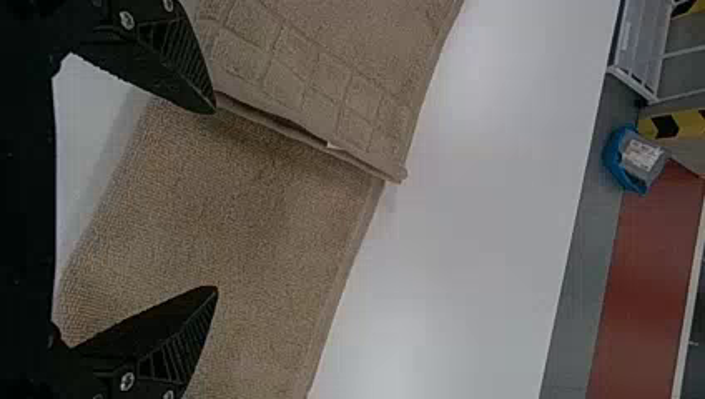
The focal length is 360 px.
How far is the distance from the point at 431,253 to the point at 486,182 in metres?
0.09

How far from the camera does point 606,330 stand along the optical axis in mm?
1817

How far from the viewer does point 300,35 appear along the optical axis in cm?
24.3

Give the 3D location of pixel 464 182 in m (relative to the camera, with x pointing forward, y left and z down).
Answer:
(0.332, -0.098, -0.015)

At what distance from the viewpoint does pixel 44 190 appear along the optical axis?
0.309 ft

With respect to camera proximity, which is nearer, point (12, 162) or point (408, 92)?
point (12, 162)

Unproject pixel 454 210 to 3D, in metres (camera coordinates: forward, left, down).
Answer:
(0.328, -0.088, 0.011)

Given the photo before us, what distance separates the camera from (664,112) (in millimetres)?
1793

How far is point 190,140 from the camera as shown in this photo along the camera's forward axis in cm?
22.1

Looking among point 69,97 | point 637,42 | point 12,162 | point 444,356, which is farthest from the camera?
point 637,42

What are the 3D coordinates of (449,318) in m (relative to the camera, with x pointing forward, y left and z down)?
(0.326, -0.083, 0.109)

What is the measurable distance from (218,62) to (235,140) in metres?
0.05

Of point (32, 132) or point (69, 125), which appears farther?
point (69, 125)

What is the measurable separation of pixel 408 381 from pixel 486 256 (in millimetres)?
134

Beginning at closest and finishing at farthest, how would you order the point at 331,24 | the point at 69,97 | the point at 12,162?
the point at 12,162
the point at 69,97
the point at 331,24

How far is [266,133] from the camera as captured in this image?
0.792ft

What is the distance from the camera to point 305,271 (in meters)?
0.26

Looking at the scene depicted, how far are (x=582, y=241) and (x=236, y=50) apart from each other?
1914mm

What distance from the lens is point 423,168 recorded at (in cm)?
31.2

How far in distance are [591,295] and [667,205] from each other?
846mm

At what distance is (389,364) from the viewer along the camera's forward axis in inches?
11.82

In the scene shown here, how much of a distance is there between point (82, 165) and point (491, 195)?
31.9cm

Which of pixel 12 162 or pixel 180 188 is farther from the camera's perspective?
pixel 180 188
